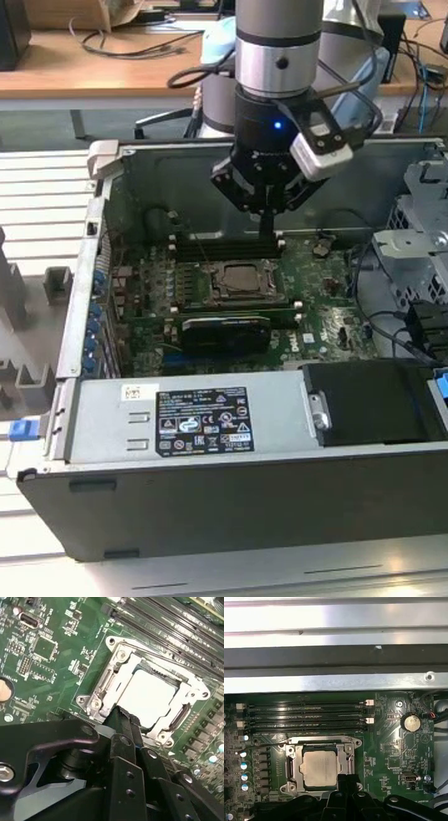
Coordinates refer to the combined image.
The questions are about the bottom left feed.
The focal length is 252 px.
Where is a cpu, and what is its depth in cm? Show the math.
Location: (149, 694)
Endpoints: (126, 687), (167, 711)
Size in pixels = √((167 - 126)² + (711 - 687)²) = 48 px
Real size ≈ 4.3 cm
Depth = focal length · real size / size in pixels = 252 · 4.3 / 48 = 22.6 cm
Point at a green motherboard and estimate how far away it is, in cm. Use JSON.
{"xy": [40, 646], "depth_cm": 20.3}
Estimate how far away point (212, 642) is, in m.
0.199
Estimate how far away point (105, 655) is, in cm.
20.7
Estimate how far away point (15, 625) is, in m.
0.196
